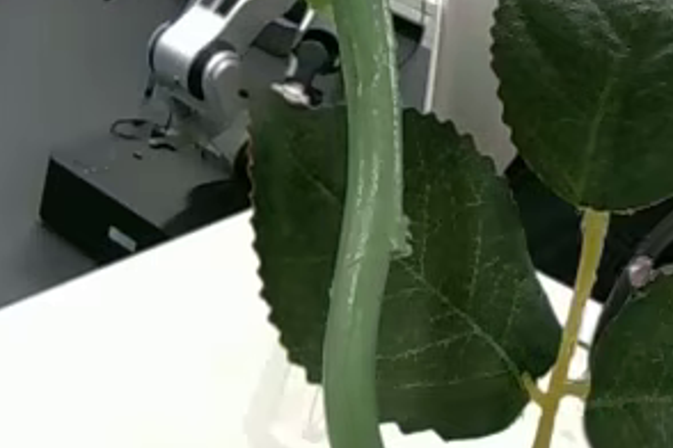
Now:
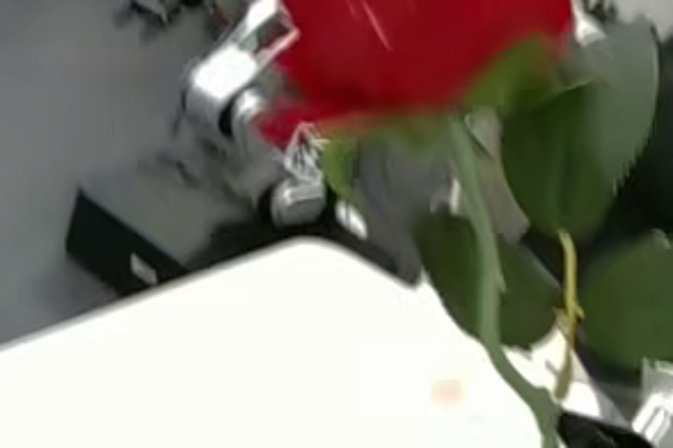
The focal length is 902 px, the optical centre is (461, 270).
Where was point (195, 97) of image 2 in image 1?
[162, 56]
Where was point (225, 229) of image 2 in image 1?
[203, 192]
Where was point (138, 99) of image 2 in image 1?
[109, 64]
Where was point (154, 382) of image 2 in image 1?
[118, 350]
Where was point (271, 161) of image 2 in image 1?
[245, 120]
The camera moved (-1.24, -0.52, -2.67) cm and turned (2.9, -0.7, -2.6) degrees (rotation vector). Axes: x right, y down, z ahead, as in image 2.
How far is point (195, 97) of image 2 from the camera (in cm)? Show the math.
Same point in image 1: (162, 56)
Lens distortion: small
Without the rotation = (162, 56) rotated by (-2.9, 0.7, 2.6) degrees = (186, 92)
Shift in x = 186 - 195 = -9 px, too small to triangulate
Depth by eye: about 199.4 cm
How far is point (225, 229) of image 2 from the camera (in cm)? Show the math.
Same point in image 1: (203, 192)
Lens distortion: small
Without the rotation = (203, 192) rotated by (-2.9, 0.7, 2.6) degrees = (218, 227)
Shift in x = 218 - 225 = -7 px, too small to triangulate
Depth by eye: about 233.3 cm
